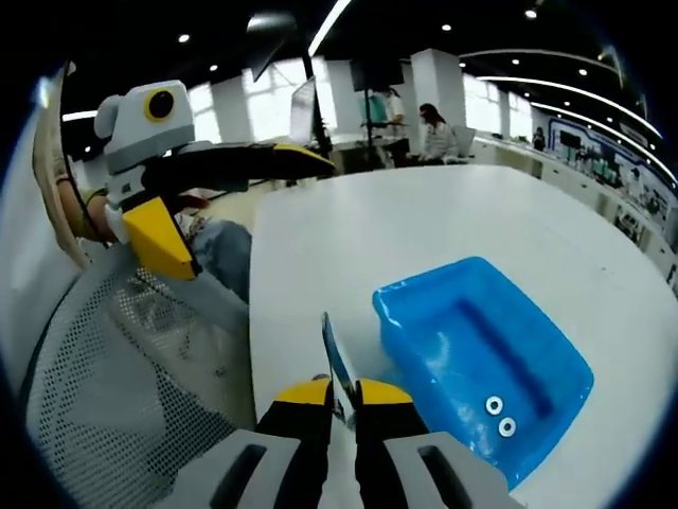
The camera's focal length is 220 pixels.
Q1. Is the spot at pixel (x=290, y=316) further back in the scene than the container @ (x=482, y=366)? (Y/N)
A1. Y

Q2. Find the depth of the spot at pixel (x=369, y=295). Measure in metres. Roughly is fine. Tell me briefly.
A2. Looking through the camera, the spot at pixel (x=369, y=295) is about 0.24m away.

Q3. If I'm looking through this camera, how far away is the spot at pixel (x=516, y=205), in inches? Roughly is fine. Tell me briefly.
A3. The camera sees the spot at pixel (x=516, y=205) at a depth of 16in.

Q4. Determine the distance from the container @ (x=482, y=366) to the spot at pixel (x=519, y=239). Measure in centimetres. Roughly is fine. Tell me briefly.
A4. The vector from the container @ (x=482, y=366) to the spot at pixel (x=519, y=239) has a length of 28cm.

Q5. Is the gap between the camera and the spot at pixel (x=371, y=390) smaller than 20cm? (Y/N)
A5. Y

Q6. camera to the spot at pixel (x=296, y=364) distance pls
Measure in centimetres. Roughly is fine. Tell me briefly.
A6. From the lens, the spot at pixel (x=296, y=364) is about 18cm away.

